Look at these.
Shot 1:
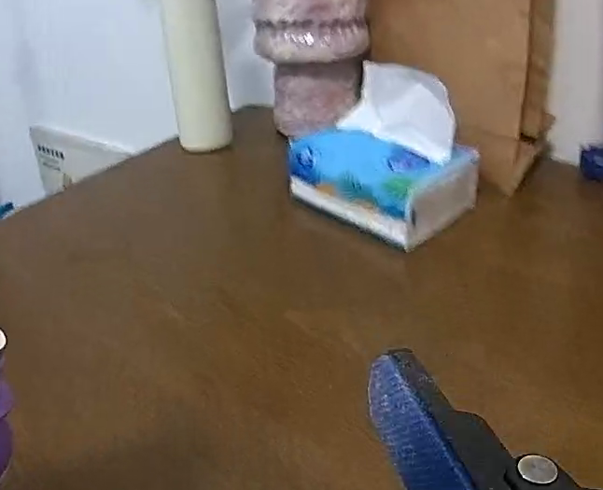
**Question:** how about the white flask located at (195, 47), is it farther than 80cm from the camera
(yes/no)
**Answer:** no

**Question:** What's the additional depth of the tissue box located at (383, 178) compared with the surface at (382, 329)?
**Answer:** approx. 7cm

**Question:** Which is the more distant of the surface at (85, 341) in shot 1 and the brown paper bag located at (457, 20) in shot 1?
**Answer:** the brown paper bag located at (457, 20) in shot 1

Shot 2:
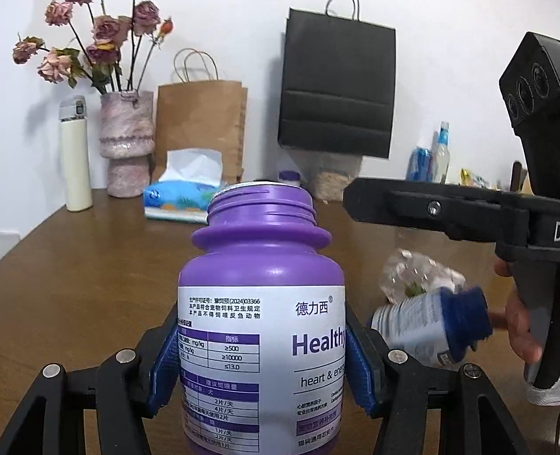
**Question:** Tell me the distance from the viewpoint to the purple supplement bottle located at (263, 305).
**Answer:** approx. 7cm

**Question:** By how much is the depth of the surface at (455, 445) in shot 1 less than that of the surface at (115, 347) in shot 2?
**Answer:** 10cm

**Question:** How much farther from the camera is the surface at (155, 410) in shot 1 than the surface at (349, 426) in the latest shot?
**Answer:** 15cm

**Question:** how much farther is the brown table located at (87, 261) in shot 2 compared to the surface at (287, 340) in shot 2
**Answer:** approx. 23cm

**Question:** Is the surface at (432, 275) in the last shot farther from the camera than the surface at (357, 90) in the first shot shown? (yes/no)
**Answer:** no

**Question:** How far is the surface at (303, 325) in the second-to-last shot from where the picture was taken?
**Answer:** approx. 37cm

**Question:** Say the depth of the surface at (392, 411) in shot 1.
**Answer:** approx. 11cm

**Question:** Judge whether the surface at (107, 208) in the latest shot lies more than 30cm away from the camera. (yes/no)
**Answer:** yes

